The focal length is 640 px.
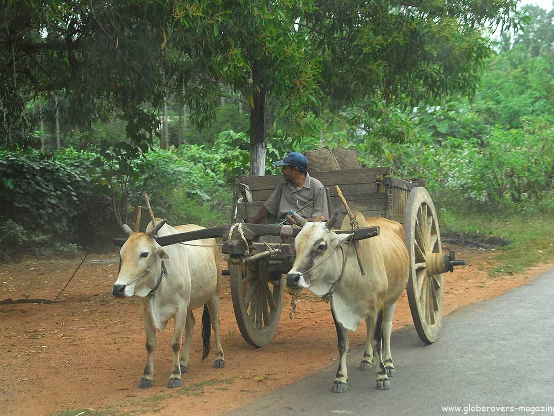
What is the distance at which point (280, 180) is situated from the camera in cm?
666

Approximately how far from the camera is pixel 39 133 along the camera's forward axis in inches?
485

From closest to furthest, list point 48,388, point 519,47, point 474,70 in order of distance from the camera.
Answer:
1. point 48,388
2. point 474,70
3. point 519,47

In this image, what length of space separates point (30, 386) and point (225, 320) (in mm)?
3156

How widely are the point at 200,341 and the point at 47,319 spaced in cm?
240

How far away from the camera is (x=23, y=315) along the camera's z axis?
8.52 m

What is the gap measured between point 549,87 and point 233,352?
19.4 meters

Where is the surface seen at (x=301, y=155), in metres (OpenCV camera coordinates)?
(0.23, -0.51, 6.19)

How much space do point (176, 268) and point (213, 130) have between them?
15.3 m

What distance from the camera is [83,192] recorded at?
45.0 feet

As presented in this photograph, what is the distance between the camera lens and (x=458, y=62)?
31.6 ft

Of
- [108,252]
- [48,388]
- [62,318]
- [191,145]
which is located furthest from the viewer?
[191,145]

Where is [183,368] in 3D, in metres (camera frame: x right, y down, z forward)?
(-0.85, 1.47, 5.86)

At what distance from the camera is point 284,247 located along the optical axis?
547 centimetres

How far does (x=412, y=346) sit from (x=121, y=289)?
3055mm

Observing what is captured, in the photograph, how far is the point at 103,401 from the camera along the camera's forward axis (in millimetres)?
5010

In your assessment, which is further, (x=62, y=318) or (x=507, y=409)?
(x=62, y=318)

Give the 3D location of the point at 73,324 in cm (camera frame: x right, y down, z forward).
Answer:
(-262, 149, 820)

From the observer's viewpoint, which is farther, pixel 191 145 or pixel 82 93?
pixel 191 145

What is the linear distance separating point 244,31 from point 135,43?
1.36 meters

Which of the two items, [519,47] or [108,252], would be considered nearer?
[108,252]

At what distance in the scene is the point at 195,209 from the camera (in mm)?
15340

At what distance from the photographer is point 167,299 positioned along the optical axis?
18.1 feet
